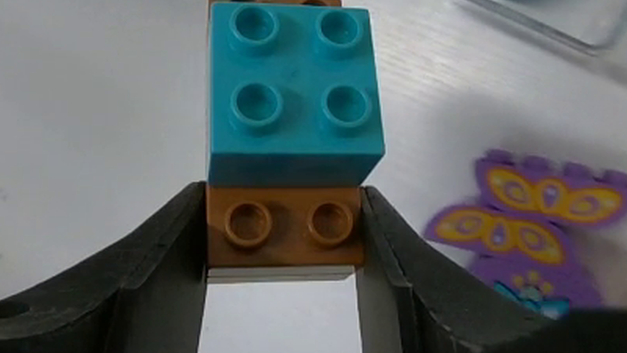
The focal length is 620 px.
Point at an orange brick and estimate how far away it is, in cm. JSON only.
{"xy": [270, 228], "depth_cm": 11.7}
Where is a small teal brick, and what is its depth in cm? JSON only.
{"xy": [295, 98], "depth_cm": 11.1}
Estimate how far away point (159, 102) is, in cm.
35.0
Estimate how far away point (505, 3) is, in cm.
27.9
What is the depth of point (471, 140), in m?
0.285
